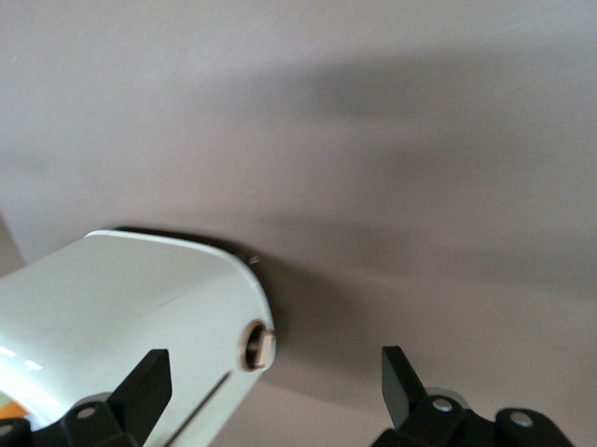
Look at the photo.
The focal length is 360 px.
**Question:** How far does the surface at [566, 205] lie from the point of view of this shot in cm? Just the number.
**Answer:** 18.9

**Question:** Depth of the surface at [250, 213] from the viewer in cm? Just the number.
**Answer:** 28.8

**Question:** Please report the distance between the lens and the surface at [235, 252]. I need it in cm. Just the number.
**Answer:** 31.3

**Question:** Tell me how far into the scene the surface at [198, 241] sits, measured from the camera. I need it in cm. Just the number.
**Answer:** 32.8

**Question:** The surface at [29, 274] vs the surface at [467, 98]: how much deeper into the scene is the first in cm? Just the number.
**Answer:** 10.3

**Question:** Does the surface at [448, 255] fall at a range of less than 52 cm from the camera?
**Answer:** yes

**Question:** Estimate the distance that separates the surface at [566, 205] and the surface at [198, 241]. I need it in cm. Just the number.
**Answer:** 27.5

